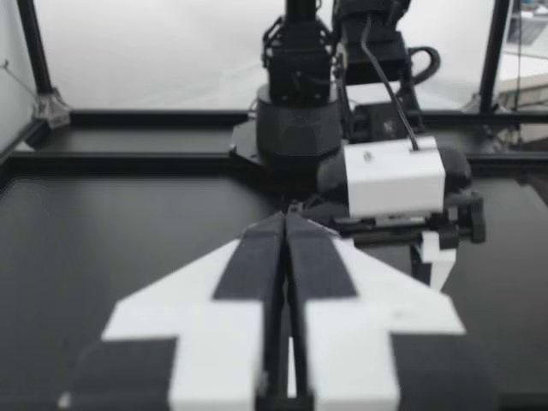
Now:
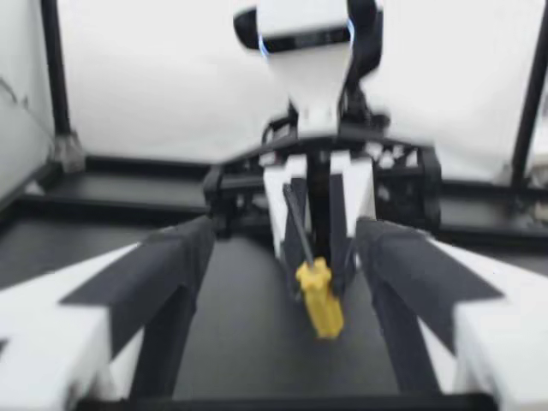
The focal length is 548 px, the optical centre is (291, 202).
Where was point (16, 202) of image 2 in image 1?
[9, 161]
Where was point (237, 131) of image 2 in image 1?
[215, 77]
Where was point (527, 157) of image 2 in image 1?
[494, 85]
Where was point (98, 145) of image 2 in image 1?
[80, 100]
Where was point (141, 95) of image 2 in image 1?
[118, 47]
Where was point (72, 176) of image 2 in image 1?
[59, 132]
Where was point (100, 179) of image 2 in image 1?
[87, 133]
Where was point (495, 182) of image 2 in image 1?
[465, 110]
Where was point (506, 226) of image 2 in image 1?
[475, 152]
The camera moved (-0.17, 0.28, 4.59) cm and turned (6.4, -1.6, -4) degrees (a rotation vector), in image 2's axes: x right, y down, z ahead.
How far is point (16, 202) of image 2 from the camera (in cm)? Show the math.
Same point in image 1: (9, 161)
Lens distortion: small
Corrected for the turn = (9, 161) rotated by (-6.4, 1.6, 4) degrees = (31, 204)
Shift in x = 31 - 16 = 15 px
Pixels from centre = 31 - 291 = -260 px
Depth = (focal length * move right - pixels from centre * move ahead) / shift = (548 * (-0.17) - (-260) * 4.59) / 15 = (-93.16 - (-1193.4)) / 15 = 1100.24 / 15 = 73.3 cm
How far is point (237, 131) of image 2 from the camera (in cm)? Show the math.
Same point in image 1: (215, 77)
Lens distortion: small
Corrected for the turn = (215, 77) rotated by (-6.4, 1.6, 4) degrees = (238, 136)
Shift in y = 136 - 131 = 5 px, too small to triangulate
Depth by eye ~ 94.7 cm
